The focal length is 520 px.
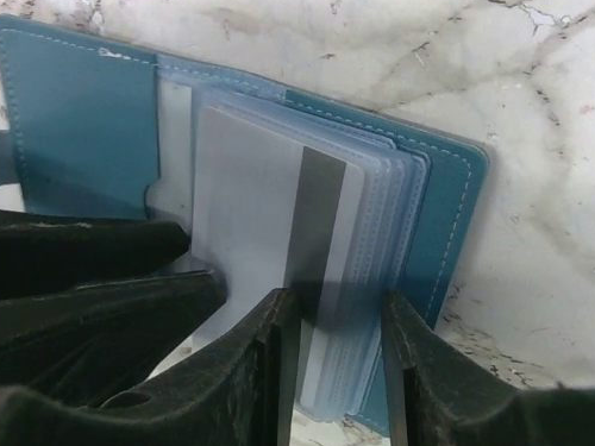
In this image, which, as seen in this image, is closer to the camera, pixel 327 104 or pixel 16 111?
pixel 327 104

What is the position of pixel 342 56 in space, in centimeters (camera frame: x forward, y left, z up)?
(13.6, -1.2, 4.4)

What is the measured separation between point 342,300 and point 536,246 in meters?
0.055

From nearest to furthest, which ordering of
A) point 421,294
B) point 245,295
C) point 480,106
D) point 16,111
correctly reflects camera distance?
point 480,106 → point 421,294 → point 245,295 → point 16,111

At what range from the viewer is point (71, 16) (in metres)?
0.179

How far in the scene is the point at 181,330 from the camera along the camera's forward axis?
161 millimetres

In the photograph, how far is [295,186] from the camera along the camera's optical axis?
5.52 inches

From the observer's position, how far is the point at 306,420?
0.653 feet

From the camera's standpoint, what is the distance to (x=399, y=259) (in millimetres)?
142

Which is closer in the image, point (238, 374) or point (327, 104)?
point (238, 374)

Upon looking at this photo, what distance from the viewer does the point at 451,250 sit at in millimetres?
137

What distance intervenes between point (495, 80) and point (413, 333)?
2.49 inches

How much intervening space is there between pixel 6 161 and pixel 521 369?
19.1 cm

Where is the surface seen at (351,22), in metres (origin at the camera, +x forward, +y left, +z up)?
(0.132, -0.014, 0.051)

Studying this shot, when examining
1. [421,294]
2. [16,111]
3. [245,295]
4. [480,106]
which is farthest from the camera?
[16,111]

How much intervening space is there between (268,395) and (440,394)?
1.34 inches

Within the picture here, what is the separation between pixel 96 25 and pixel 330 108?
0.087 metres

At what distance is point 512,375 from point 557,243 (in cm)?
4.5

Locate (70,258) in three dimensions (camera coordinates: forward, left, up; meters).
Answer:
(0.163, 0.067, -0.011)

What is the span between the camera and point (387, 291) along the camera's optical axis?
0.473ft

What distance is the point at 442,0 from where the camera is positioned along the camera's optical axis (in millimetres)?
119

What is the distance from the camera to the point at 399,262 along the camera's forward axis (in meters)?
0.143
